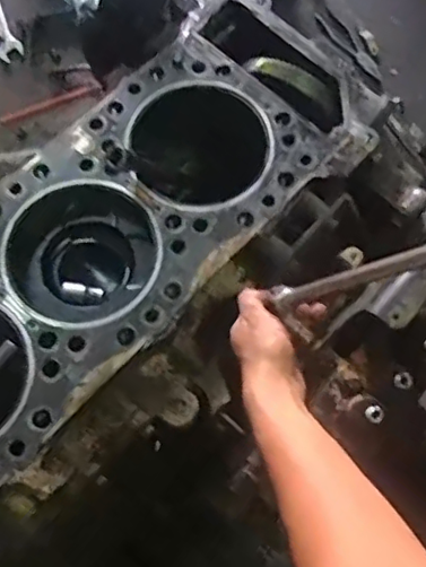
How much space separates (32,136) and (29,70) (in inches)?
5.95

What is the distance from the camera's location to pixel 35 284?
658mm

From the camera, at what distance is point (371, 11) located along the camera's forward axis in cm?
151.3

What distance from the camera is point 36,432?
1.864 feet

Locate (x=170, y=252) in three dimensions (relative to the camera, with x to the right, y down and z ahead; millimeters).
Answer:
(-40, -29, 624)

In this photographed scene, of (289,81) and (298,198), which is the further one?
(289,81)

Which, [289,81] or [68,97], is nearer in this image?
[289,81]

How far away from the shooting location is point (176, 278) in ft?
2.026

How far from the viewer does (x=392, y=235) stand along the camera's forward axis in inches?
26.86

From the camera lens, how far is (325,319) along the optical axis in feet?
2.034

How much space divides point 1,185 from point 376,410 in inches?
16.27

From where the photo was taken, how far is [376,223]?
67.7cm

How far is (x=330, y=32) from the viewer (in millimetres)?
1489

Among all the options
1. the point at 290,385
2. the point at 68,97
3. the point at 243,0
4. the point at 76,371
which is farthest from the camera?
the point at 68,97

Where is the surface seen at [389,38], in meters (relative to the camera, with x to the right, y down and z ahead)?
(0.408, -0.565, 1.504)

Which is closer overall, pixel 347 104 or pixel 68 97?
pixel 347 104

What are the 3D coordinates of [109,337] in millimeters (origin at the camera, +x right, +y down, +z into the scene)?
(-94, 49, 597)

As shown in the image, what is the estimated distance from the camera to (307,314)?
62.1 cm

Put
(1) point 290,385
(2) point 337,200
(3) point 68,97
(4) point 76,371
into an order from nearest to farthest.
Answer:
(1) point 290,385
(4) point 76,371
(2) point 337,200
(3) point 68,97

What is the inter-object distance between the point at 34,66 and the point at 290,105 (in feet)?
3.275

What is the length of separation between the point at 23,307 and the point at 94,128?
0.648 feet

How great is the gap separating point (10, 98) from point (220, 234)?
1.061 m

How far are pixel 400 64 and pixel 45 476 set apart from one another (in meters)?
1.281
